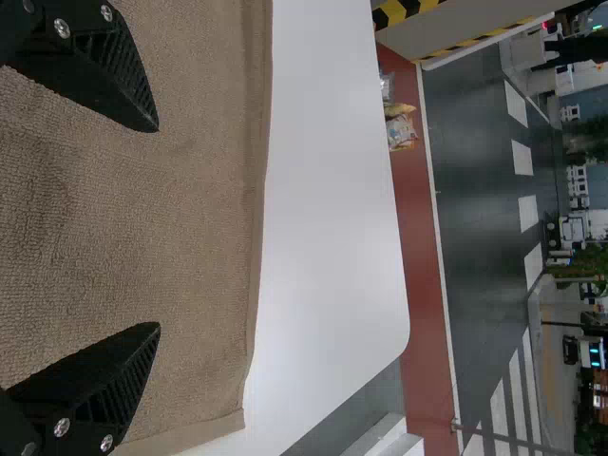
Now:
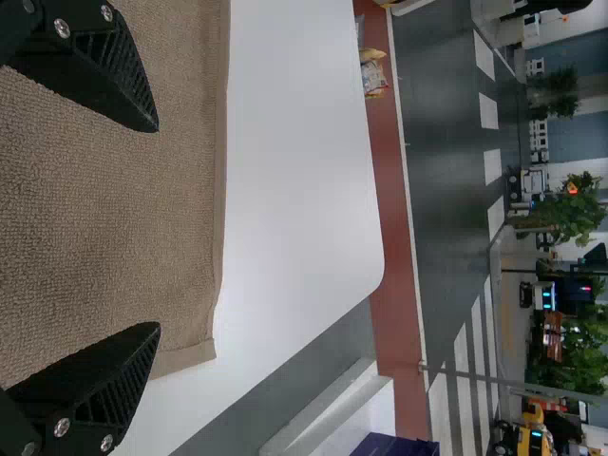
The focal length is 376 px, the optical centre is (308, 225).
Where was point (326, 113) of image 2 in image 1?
[354, 187]
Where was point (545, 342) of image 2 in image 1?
[596, 404]
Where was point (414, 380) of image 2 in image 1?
[447, 440]
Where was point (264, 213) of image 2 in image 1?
[294, 286]
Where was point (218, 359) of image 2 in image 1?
[248, 428]
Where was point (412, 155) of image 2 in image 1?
[443, 202]
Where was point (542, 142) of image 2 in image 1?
[582, 187]
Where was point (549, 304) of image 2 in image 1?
[598, 362]
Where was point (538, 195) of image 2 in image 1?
[579, 243]
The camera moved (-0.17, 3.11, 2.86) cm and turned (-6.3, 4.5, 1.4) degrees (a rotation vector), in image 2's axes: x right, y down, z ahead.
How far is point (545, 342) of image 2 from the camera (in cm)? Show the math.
In image 1: (596, 404)
Lens distortion: small
With the camera's turn undone = (596, 404) rotated by (6.3, -4.5, -1.4) degrees = (544, 342)
Disparity in x = 544 - 545 = -1 px, too small to triangulate
Estimated depth ≈ 950.7 cm
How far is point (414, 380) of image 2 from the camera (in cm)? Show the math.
In image 1: (447, 440)
Lens distortion: small
With the camera's turn undone = (447, 440) rotated by (6.3, -4.5, -1.4) degrees = (412, 381)
Disparity in x = 412 - 414 = -2 px, too small to triangulate
Estimated depth ≈ 301.1 cm
